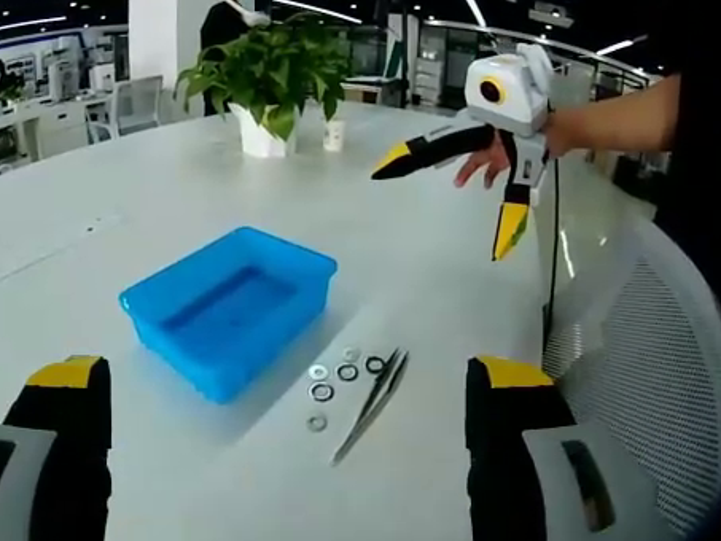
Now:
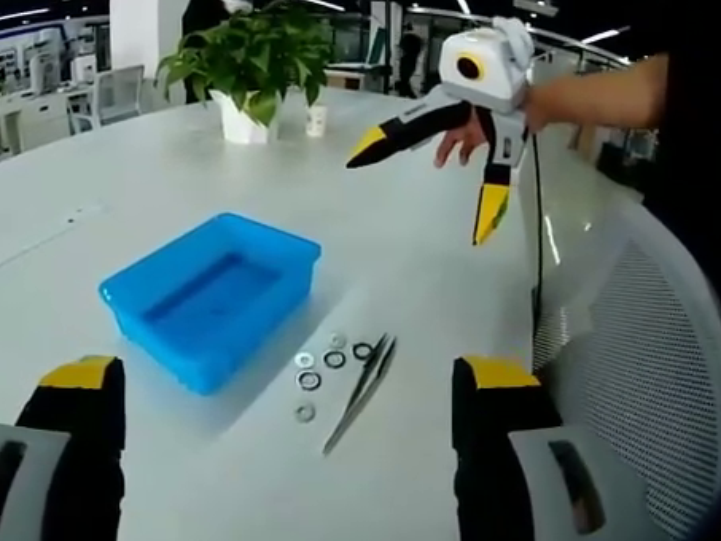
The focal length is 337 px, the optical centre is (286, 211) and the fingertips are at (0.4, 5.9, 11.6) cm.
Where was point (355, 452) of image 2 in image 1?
[366, 461]
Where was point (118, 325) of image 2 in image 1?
[137, 333]
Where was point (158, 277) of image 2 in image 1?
[177, 288]
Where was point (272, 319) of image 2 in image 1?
[288, 331]
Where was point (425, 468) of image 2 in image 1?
[436, 476]
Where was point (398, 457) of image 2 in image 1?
[407, 466]
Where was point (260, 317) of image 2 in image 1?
[276, 329]
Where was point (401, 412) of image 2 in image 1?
[413, 424]
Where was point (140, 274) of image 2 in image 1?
[160, 284]
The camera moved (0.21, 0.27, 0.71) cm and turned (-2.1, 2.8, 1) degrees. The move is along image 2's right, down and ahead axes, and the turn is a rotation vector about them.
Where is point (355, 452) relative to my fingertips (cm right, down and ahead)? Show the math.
Same point in image 1: (366, 461)
Lens distortion: too large to triangulate
Estimated depth ≈ 17.7 cm
Right of the camera ≈ 4.6 cm
Down from the camera ≈ 15.9 cm
Offset = (right, down, depth) - fingertips = (4.6, 15.9, 17.7) - (0.4, 5.9, 11.6) = (4.2, 10.0, 6.1) cm
Between the fingers? no
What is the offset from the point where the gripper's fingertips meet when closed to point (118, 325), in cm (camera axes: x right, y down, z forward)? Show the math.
Same point in image 1: (137, 333)
Lens distortion: too large to triangulate
Estimated depth ≈ 26.1 cm
Right of the camera ≈ -14.9 cm
Down from the camera ≈ 10.1 cm
Offset = (right, down, depth) - fingertips = (-14.9, 10.1, 26.1) - (0.4, 5.9, 11.6) = (-15.3, 4.2, 14.5) cm
Between the fingers? no
